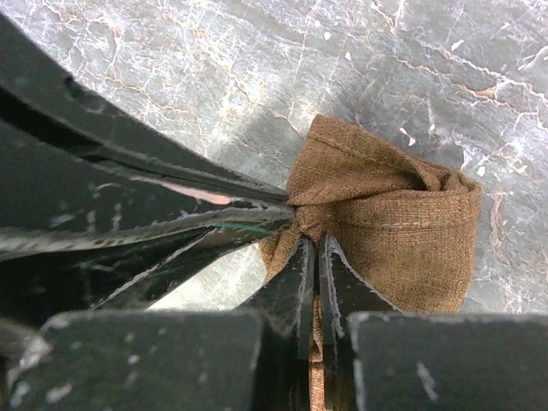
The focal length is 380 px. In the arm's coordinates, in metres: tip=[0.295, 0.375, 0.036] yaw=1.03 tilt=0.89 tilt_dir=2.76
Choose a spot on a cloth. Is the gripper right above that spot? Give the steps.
Cloth: pixel (395, 204)
Going straight down, the gripper lands at: (330, 236)
Gap right in the image ≈ 0.030 m
Gap up in the image ≈ 0.016 m
Image right, in the arm's axes = (cos(yaw), sin(yaw)) = (cos(1.03), sin(1.03)) = (0.515, 0.857)
Image up, in the arm's axes = (-sin(yaw), cos(yaw)) = (-0.857, 0.515)
Move = gap right × image right + gap up × image up = 0.030 × (0.515, 0.857) + 0.016 × (-0.857, 0.515) = (0.002, 0.034) m
Target = tip + move = (0.295, 0.375) + (0.002, 0.034) = (0.297, 0.409) m
Distance to move = √(0.002² + 0.034²) = 0.034 m
Lined up (within 0.02 m)? 0.034 ≥ 0.02, so no
